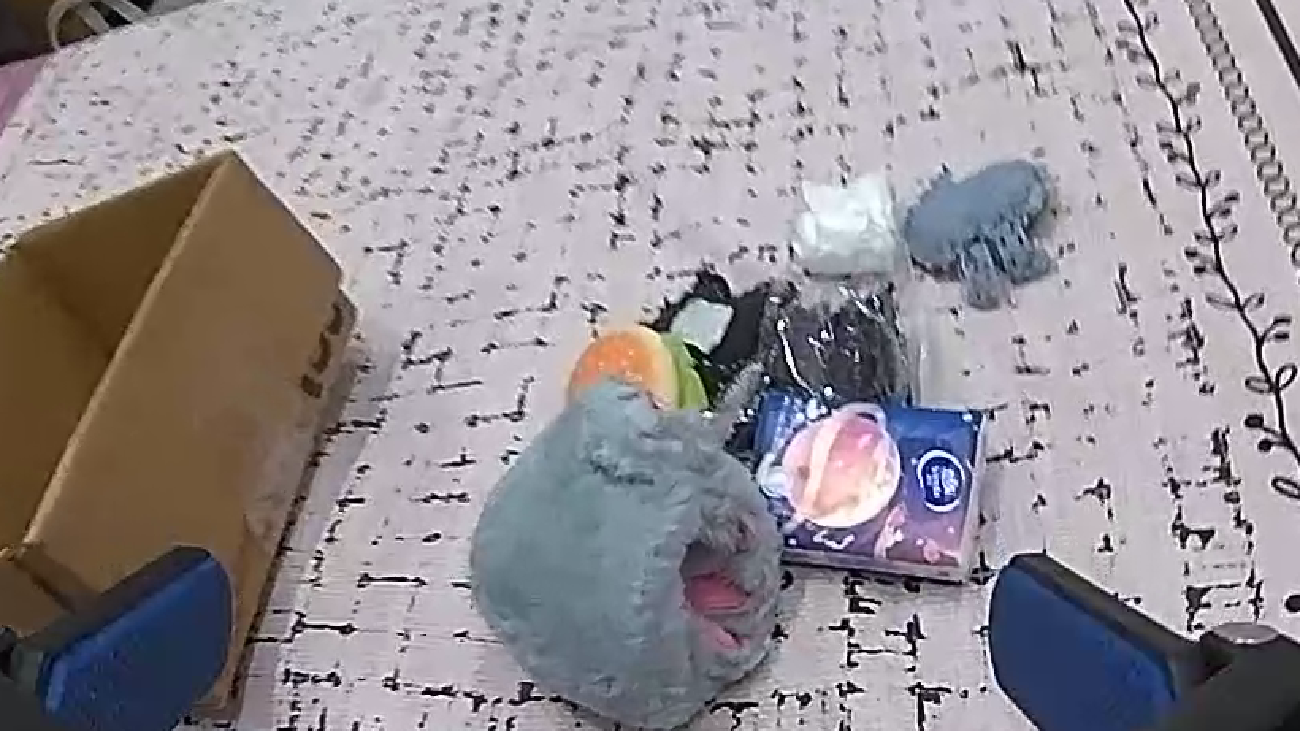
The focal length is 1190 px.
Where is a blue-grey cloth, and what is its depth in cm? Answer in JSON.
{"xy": [585, 535], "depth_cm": 31.7}
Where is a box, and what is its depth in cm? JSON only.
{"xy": [137, 384], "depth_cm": 36.3}
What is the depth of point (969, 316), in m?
0.423
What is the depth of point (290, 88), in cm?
74.6
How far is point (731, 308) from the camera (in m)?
0.441
